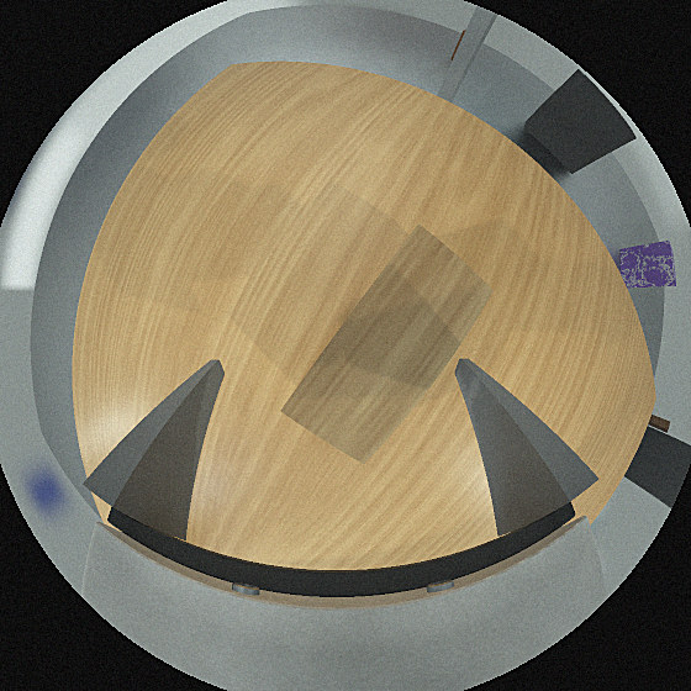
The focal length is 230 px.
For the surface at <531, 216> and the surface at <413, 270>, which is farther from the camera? surface at <531, 216>
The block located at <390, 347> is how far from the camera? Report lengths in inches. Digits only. 3.3
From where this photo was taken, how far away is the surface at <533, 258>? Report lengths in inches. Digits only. 4.4
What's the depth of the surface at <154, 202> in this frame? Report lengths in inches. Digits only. 4.2
